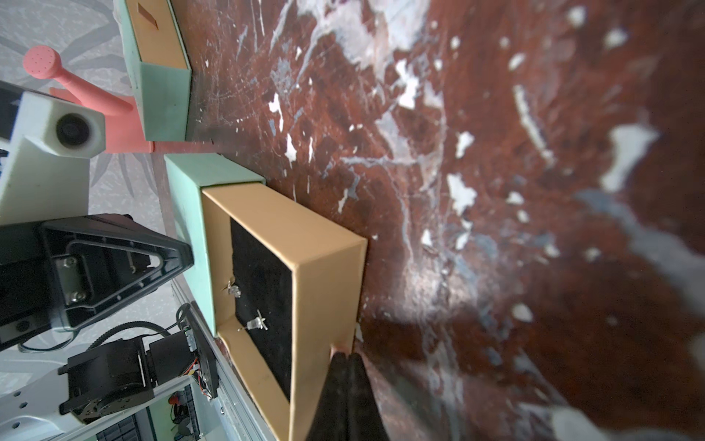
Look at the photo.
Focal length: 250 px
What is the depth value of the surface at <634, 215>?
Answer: 0.042 meters
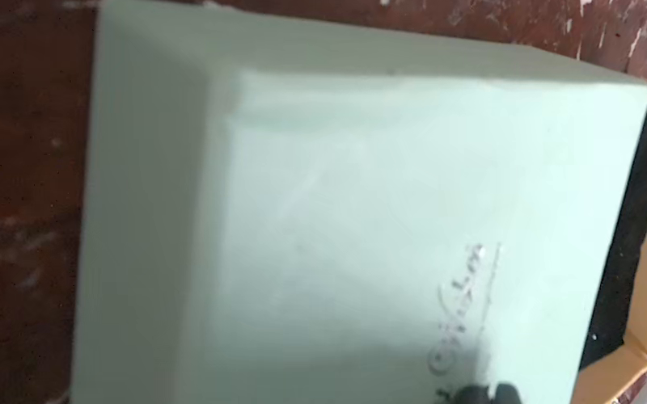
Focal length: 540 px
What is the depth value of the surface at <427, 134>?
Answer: 0.067 meters
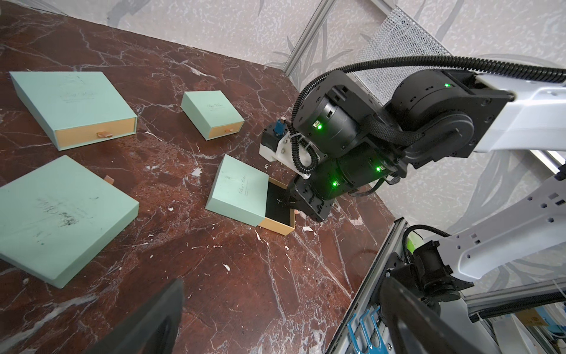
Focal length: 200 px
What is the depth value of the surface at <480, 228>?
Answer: 0.332 meters
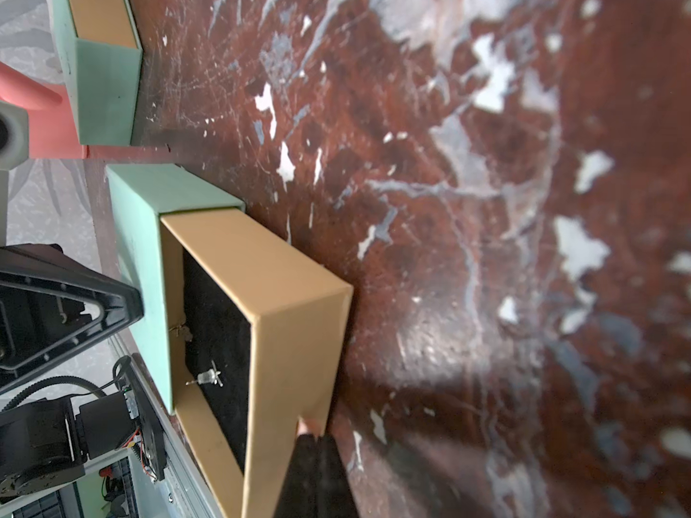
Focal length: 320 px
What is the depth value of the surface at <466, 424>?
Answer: 0.076 meters
